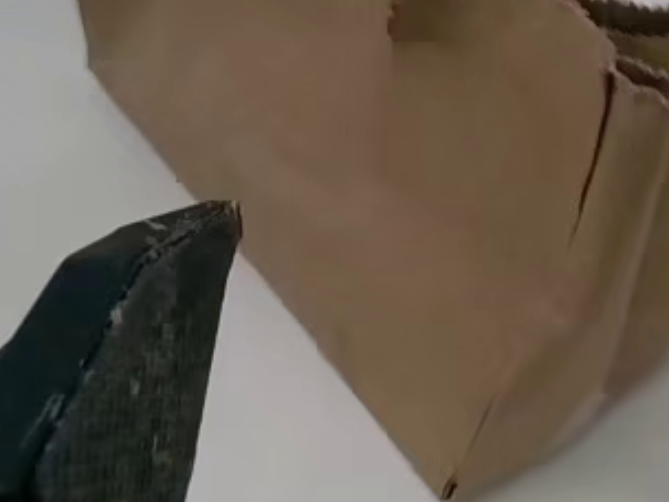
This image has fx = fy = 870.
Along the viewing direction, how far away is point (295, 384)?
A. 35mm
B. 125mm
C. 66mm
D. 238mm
D. 238mm
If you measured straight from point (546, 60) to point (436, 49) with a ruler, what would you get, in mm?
27mm
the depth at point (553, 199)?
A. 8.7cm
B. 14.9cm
B. 14.9cm
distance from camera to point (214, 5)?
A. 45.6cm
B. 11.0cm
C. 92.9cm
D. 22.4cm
D. 22.4cm
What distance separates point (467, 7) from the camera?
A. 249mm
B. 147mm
B. 147mm
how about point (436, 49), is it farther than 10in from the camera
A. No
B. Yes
A. No
